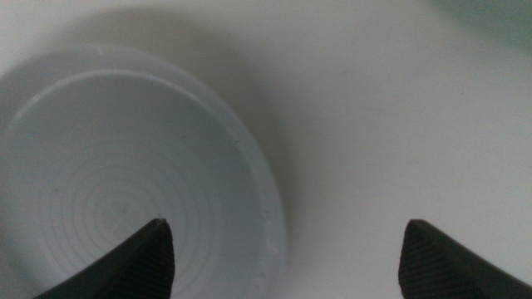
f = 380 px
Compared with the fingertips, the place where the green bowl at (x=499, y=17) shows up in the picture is higher.
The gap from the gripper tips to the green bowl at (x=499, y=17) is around 14.5 cm.
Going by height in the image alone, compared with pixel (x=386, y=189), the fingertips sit lower.
